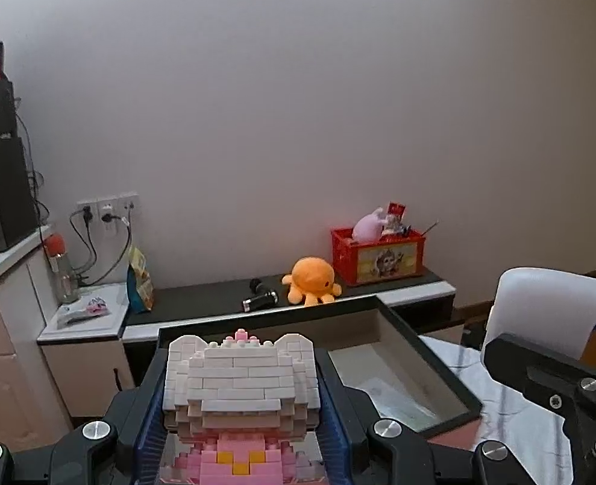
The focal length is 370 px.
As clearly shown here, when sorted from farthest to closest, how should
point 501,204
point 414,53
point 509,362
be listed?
point 501,204 → point 414,53 → point 509,362

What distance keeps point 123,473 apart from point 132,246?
137.2 centimetres

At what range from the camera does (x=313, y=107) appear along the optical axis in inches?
53.20

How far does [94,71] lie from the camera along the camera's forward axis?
110.6 centimetres

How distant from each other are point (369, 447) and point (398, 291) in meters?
1.270

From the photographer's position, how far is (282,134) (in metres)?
1.352

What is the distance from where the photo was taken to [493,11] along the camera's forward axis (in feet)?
4.706

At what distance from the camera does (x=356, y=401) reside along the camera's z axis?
91 mm

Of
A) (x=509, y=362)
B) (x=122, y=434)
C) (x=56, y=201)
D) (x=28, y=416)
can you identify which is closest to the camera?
(x=122, y=434)

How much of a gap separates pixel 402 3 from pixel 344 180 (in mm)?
841

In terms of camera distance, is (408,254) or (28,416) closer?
(28,416)

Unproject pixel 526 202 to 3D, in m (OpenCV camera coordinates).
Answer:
(1.267, -0.231, 1.759)

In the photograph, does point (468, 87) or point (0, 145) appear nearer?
point (0, 145)

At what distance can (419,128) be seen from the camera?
148.6 centimetres

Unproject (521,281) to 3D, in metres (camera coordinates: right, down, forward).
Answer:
(0.083, 0.013, 0.119)

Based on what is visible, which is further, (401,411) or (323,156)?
(323,156)

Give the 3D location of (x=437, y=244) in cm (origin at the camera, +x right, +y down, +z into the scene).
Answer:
(65.9, 0.4, 166.1)

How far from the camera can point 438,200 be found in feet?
5.251

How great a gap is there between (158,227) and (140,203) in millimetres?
115

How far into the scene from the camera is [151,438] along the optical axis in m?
0.075

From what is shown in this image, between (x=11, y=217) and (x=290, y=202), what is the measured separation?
1017 millimetres

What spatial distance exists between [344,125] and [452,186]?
600 millimetres

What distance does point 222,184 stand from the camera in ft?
4.405
